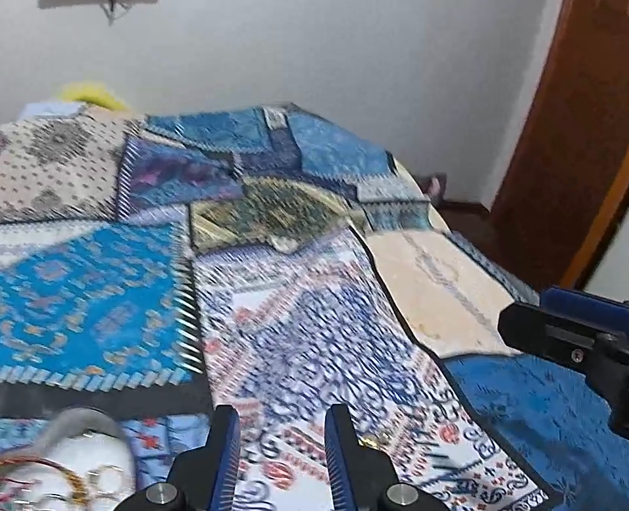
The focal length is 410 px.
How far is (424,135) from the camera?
1872 mm

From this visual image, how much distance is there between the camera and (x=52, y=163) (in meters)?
0.50

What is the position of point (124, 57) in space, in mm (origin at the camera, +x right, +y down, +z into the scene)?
(-631, -713, 1172)

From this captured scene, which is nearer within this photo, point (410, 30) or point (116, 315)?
point (116, 315)

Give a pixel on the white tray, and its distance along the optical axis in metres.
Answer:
[85, 457], 0.172 metres

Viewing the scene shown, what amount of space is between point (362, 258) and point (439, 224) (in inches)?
16.13

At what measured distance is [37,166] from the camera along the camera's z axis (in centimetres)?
48.6

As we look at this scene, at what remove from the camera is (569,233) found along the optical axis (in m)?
1.63

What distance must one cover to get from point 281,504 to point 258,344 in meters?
0.14

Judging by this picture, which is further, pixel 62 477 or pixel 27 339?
pixel 27 339

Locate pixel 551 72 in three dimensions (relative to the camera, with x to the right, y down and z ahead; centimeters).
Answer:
(124.4, -101.1, 171.3)

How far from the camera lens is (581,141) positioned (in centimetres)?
155.0

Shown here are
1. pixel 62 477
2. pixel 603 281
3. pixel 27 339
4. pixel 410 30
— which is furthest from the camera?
pixel 410 30

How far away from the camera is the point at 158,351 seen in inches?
10.77

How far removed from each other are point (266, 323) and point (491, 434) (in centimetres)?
18.0

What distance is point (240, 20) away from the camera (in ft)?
4.14

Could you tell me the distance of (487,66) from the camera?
1746 millimetres

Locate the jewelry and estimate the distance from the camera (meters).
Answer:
(46, 481), 0.152 meters

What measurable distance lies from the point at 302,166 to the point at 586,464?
649mm
